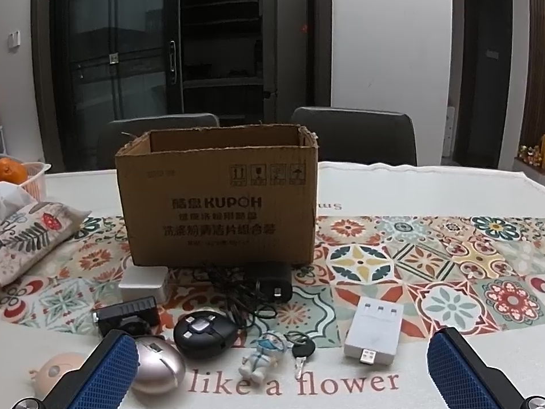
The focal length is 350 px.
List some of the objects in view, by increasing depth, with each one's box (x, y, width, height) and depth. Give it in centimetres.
1. pink computer mouse: [29, 352, 57, 48], 22.6 cm
2. astronaut keychain: [239, 332, 47, 54], 27.9 cm
3. black computer mouse: [174, 310, 66, 50], 29.6 cm
4. white power adapter: [344, 297, 60, 67], 30.4 cm
5. astronaut keychain: [286, 331, 30, 49], 30.8 cm
6. black power adapter: [243, 262, 49, 42], 36.4 cm
7. white small box: [118, 264, 51, 42], 36.9 cm
8. brown cardboard box: [116, 125, 201, 142], 38.8 cm

